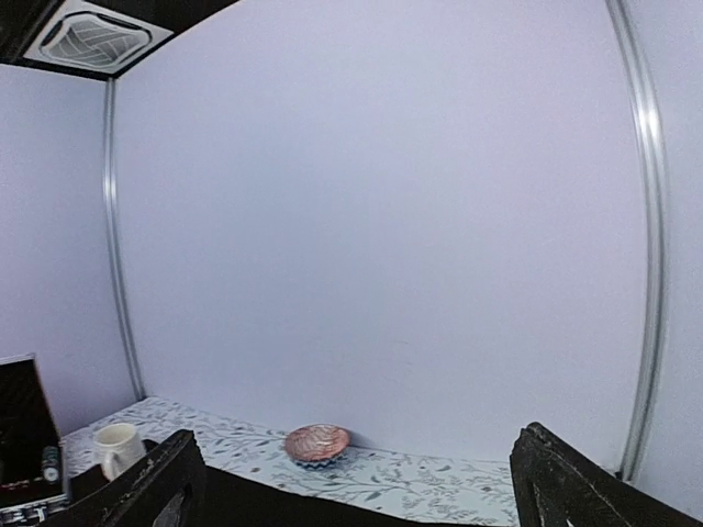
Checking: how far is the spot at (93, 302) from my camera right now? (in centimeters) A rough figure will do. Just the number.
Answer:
84
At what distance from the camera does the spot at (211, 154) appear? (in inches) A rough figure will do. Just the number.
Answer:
29
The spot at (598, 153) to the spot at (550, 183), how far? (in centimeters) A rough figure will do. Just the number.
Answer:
9
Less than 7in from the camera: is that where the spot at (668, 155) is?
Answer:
No
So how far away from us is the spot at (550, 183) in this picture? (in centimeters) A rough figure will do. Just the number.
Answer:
48
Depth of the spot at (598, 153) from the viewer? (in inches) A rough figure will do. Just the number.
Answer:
18
